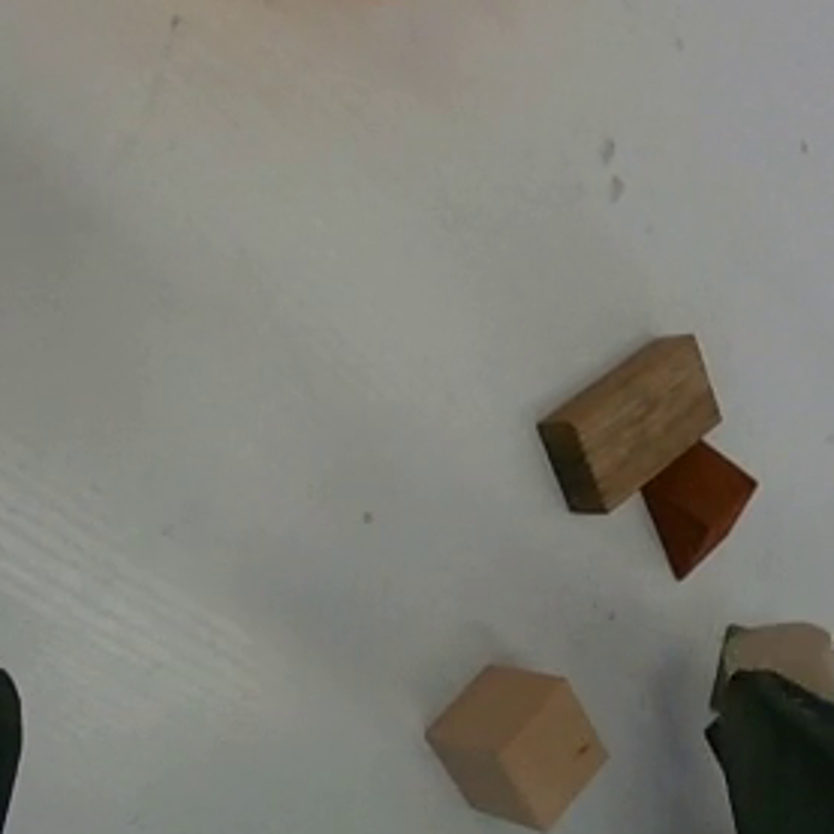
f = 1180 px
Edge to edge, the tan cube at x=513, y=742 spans 4 cm.
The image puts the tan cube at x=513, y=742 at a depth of 29 cm.
